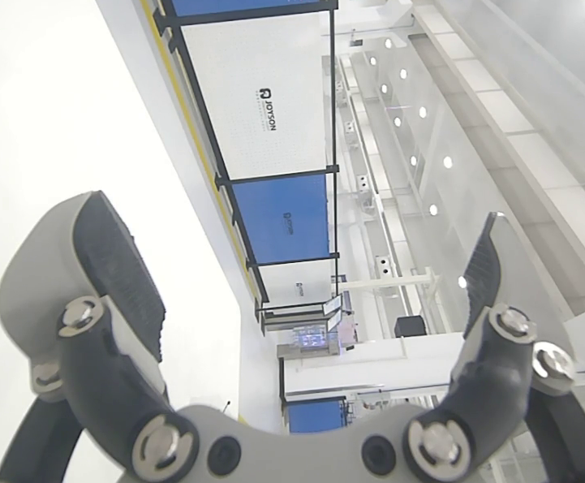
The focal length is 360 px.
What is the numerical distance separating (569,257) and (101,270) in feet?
13.808

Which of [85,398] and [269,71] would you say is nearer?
[85,398]

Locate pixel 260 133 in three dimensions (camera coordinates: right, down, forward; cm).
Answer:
(-18.2, -64.8, 203.8)

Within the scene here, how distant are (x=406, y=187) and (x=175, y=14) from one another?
448.3cm

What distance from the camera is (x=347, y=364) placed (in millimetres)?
3561

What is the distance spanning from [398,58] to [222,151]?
4.536 metres

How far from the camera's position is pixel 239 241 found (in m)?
2.728

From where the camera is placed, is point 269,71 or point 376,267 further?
point 376,267

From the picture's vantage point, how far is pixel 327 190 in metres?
2.350

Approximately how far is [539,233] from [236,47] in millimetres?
3526

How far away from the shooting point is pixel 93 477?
1.239ft

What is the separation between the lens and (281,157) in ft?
7.121

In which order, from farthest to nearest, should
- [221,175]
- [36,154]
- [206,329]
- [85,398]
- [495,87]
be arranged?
[495,87] → [221,175] → [206,329] → [36,154] → [85,398]

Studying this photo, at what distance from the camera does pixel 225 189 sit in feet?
7.733

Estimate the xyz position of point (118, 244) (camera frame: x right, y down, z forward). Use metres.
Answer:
(-0.048, 0.000, 0.103)

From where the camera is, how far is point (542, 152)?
11.953 feet

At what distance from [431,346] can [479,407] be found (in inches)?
149.46

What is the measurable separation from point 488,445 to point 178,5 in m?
1.920

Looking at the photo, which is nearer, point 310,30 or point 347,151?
point 310,30

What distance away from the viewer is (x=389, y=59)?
5.553 meters

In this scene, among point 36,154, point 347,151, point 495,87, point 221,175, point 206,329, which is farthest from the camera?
point 347,151

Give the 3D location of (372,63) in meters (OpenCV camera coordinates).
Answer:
(1.416, -3.142, 5.840)

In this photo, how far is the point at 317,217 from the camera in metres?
2.546
